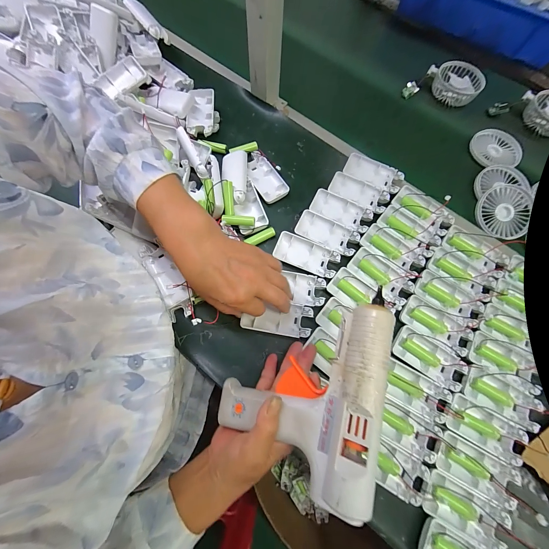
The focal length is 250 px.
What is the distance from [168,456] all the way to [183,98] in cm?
55.2

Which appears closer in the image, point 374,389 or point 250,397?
point 374,389

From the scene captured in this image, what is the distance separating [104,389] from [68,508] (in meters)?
0.08

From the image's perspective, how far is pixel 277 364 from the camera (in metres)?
0.33

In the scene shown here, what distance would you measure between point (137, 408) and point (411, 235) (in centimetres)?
41.9

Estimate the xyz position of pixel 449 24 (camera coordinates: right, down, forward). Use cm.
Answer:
(40.9, -58.3, 57.6)

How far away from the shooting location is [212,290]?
0.27 meters

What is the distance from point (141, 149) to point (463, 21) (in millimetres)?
776

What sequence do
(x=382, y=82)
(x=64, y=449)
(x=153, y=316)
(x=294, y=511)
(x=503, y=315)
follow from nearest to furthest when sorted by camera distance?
(x=64, y=449) < (x=153, y=316) < (x=503, y=315) < (x=382, y=82) < (x=294, y=511)

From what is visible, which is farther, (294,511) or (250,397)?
(294,511)

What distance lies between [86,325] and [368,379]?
0.25 metres

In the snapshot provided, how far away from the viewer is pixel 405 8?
580mm

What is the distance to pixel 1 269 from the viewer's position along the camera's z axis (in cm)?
16.7

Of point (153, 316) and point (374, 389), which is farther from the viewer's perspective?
point (153, 316)

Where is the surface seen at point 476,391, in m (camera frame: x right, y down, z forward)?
(0.262, 0.152, 0.321)

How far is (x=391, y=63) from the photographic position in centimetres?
52.8

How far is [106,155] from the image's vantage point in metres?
0.25

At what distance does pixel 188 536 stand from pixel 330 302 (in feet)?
0.95

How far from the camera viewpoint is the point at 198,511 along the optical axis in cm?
23.8

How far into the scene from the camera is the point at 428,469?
0.29 metres

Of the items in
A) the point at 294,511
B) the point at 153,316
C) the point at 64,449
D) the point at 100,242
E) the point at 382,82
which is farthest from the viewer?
the point at 294,511

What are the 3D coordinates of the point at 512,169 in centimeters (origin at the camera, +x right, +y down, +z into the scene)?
(41.8, -18.5, 43.4)

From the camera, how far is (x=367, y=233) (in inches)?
15.04
